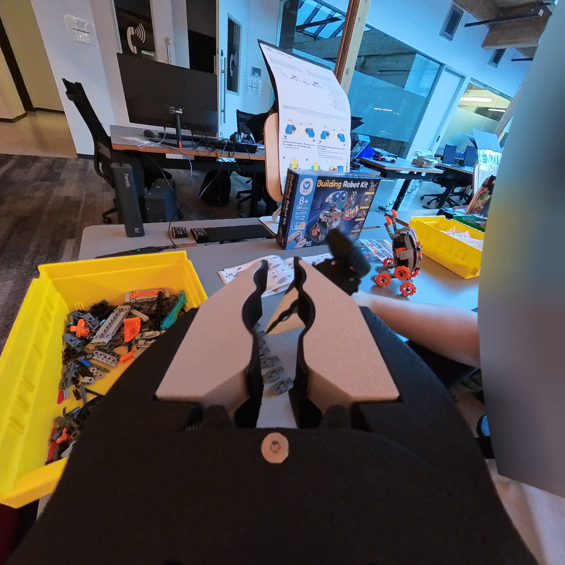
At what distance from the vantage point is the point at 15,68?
4.419m

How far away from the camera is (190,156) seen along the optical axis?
169.2 centimetres

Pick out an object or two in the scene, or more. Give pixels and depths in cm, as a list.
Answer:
- tall curled instruction sheet (312,106): 70.9 cm

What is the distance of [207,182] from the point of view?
2.874m

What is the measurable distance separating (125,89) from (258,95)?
3.566 metres

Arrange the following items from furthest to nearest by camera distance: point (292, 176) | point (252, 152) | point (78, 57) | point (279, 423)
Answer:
point (78, 57) > point (252, 152) > point (292, 176) > point (279, 423)

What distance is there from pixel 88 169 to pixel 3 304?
2859 millimetres

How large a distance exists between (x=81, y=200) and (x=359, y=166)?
289.7 centimetres

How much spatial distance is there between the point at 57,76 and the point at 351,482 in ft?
16.197

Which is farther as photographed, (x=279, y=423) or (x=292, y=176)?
(x=292, y=176)

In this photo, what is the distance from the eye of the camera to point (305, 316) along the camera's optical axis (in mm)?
103

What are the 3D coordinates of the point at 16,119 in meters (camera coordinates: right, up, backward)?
(-5.596, 3.428, -4.989)

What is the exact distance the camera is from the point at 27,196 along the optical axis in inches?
91.22

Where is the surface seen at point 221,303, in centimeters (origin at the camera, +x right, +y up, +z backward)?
(-2.5, -0.9, -9.8)

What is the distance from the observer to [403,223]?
1.177 metres

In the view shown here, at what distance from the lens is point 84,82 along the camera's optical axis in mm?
3145

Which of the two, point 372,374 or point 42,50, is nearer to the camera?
point 372,374

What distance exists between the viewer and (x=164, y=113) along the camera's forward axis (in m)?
1.492
